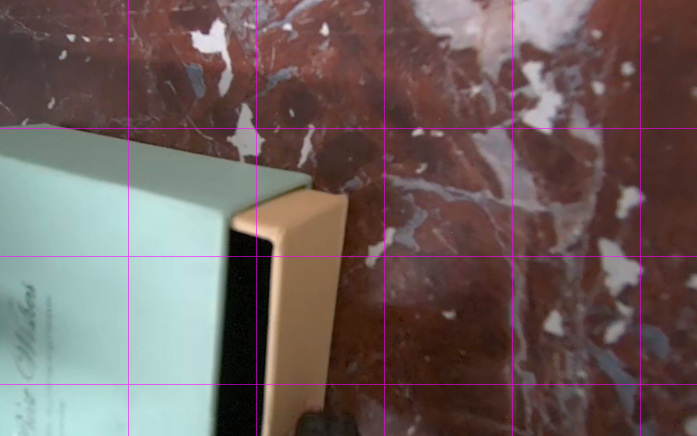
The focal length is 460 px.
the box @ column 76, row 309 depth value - 4 in
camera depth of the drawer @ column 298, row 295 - 3 in
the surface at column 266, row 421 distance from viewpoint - 3 in
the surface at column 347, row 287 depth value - 4 in
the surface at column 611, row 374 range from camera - 4 in
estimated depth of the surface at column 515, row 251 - 4 in
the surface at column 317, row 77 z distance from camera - 4 in
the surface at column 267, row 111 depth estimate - 4 in
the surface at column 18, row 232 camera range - 4 in
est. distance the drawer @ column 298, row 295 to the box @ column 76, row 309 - 2 in
